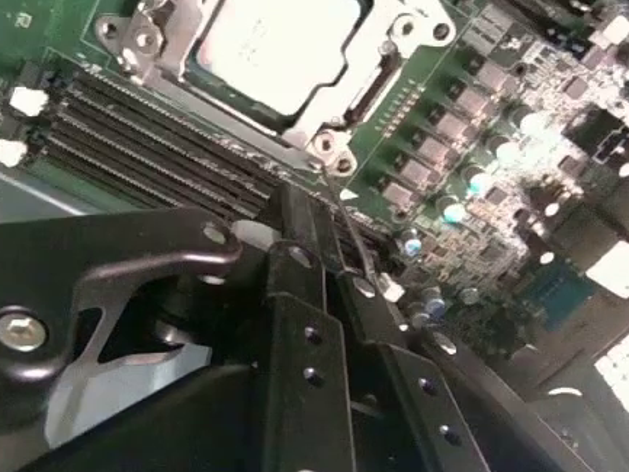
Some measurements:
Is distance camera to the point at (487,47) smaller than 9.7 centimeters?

No.

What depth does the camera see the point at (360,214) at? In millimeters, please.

233 millimeters.

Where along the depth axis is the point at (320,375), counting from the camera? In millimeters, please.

84 millimeters.

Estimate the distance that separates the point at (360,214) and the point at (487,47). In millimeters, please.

75 millimeters.

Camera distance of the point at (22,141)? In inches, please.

7.5 inches.

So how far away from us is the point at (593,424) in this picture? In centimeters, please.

21.7 centimeters.

